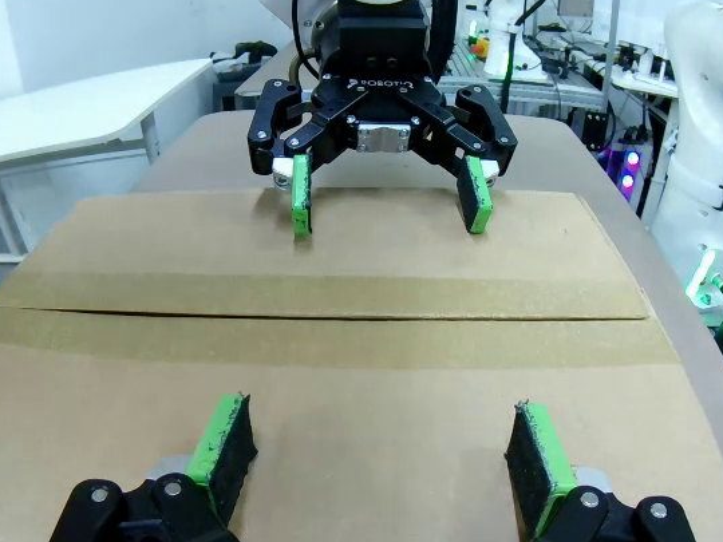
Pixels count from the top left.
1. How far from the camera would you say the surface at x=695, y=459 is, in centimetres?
Roughly 13 centimetres.
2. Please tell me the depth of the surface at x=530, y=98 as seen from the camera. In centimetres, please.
141 centimetres, roughly.
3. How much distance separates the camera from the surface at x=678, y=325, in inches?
The camera is 13 inches from the surface at x=678, y=325.
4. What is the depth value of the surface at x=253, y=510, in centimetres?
Close to 12 centimetres.
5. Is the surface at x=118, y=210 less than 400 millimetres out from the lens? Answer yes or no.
Yes
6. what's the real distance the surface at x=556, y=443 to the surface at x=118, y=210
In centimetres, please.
Roughly 28 centimetres in a straight line.
